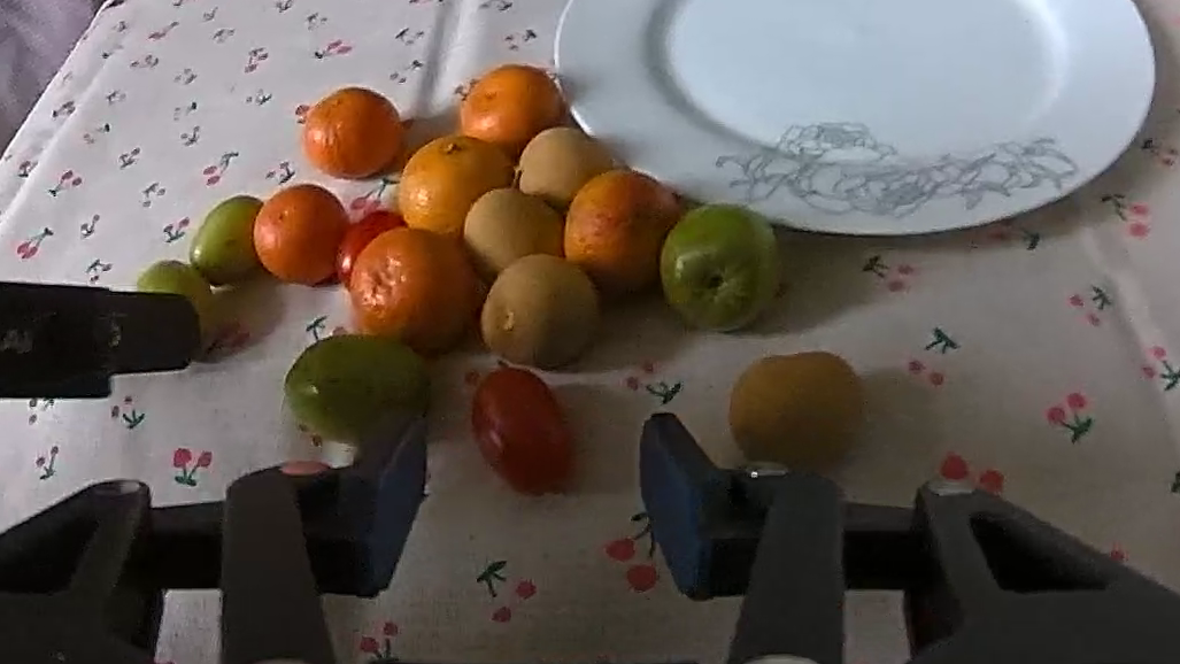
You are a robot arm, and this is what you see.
Q1. With only leftward moves allowed in the camera's view, which of the yellow-brown fruit at x=795, y=407 or the green fruit at x=355, y=384 should be moved to close the gap between them?
A1. The yellow-brown fruit

Q2. In image coordinates where x increases rightward, what sign, positive or negative, does the horizontal displacement from the red tomato at x=522, y=430 to the yellow-brown fruit at x=795, y=407 have?
A2. Positive

Q3. Which way should the gripper drift, right or left, to bump into the green fruit at x=355, y=384?
A3. Left

